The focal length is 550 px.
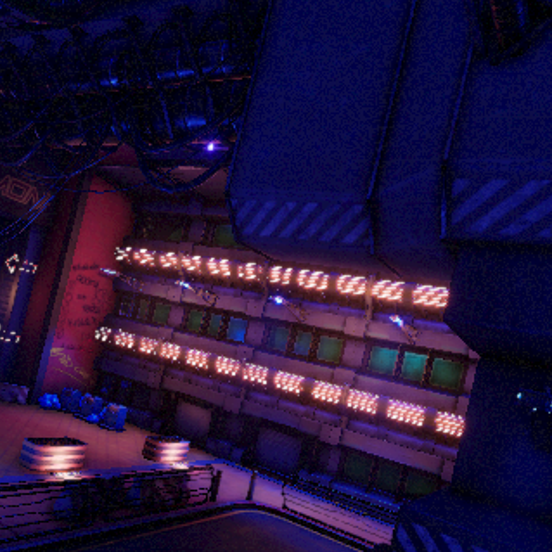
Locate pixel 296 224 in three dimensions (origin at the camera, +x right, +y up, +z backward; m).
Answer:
(0.31, 0.91, -10.49)

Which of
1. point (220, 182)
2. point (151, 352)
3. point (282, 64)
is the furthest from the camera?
point (151, 352)

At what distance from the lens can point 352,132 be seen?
9950 mm

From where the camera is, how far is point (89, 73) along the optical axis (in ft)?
48.5

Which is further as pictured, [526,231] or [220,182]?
[220,182]

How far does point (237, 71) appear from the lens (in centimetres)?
1321

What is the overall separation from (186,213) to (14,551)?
2147 centimetres

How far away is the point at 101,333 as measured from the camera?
98.7 ft

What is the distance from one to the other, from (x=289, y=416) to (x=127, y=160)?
17.0m

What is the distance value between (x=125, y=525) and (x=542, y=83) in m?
13.0

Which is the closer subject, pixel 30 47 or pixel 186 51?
pixel 186 51

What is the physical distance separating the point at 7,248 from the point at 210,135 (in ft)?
64.1

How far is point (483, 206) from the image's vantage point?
7.64 m

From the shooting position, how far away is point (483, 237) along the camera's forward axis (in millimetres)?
7861

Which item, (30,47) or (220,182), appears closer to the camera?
(30,47)

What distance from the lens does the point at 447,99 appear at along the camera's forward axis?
26.3 feet

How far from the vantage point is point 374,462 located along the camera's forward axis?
22932mm

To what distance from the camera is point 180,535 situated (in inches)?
575

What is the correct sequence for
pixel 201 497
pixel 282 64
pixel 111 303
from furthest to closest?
pixel 111 303 > pixel 201 497 > pixel 282 64

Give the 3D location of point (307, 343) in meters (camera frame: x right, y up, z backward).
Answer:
(1.30, -3.22, -25.82)

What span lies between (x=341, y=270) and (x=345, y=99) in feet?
50.4

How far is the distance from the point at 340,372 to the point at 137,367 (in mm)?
11583

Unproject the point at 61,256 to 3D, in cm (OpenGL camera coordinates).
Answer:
(-1127, 94, -2788)
